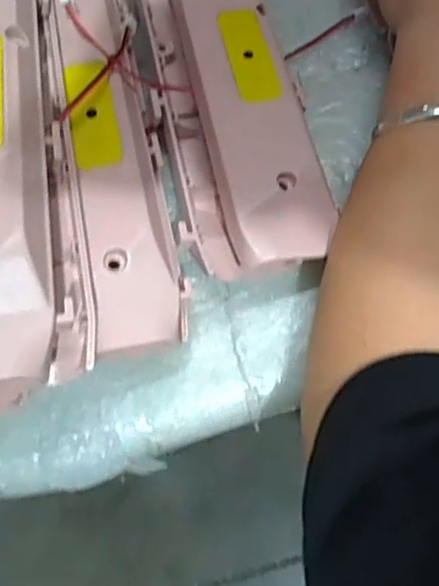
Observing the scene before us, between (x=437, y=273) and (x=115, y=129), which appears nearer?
(x=437, y=273)

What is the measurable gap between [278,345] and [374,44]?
0.18 metres

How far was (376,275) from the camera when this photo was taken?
0.24m

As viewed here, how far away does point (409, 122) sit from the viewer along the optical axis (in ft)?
0.82

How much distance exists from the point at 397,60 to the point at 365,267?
10.3cm

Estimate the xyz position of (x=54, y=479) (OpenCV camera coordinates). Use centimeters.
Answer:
(-6.9, 7.4, 28.7)

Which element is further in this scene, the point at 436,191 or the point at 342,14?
the point at 342,14

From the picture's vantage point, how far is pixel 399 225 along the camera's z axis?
9.53 inches

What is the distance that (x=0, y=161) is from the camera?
218mm

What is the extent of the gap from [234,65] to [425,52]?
0.305 ft

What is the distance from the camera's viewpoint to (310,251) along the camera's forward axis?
0.27 metres

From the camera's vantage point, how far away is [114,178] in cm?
26.6

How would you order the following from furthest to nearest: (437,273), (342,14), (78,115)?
(342,14), (78,115), (437,273)

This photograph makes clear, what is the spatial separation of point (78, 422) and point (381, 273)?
144mm

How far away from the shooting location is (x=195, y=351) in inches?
11.40

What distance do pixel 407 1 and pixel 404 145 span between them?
0.08 m

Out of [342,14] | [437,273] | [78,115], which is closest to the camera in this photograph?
[437,273]

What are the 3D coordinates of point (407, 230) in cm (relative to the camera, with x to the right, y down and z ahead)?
(7.5, -2.6, 24.1)

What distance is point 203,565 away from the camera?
3.366ft

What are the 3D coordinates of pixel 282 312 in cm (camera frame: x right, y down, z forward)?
(2.9, 0.7, 29.2)

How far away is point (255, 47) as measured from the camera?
0.960 feet

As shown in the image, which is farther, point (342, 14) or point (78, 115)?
point (342, 14)

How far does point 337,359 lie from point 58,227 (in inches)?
4.82
